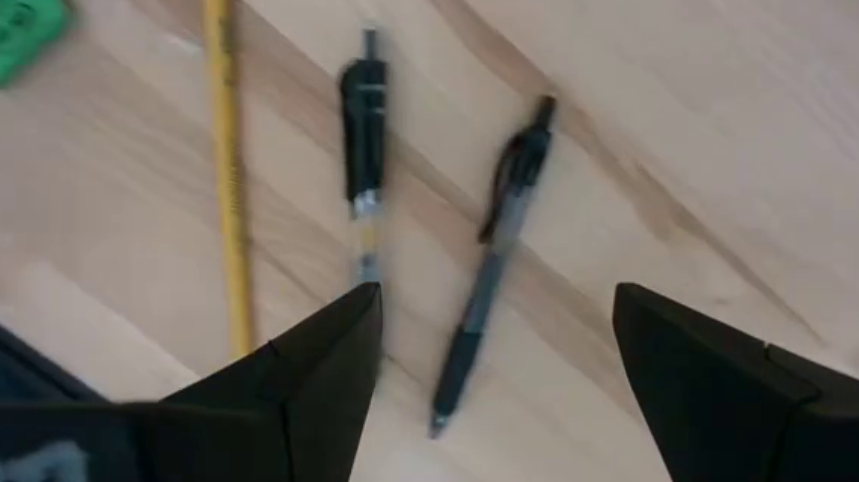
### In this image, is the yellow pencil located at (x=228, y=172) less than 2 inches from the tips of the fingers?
No

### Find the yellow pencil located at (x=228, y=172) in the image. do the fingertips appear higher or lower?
Lower

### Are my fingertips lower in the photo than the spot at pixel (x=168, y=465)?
No

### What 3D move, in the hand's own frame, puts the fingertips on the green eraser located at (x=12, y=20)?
6.2 inches to the left / 2.4 inches up / 3.2 inches forward

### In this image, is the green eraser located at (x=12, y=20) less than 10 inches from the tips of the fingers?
Yes

